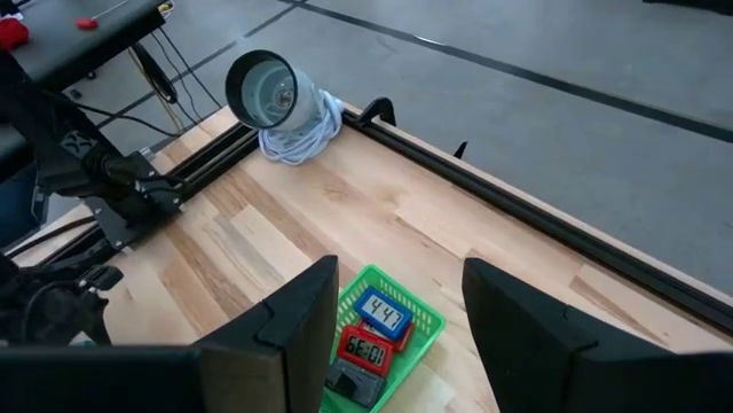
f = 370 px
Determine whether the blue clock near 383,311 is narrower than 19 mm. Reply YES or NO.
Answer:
NO
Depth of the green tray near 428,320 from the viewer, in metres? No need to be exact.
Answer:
about 0.40 m
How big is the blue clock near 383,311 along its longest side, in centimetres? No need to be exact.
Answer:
about 6 cm
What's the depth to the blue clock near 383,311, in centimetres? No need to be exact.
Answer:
about 43 cm
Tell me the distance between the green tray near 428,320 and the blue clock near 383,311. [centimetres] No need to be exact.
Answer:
about 6 cm
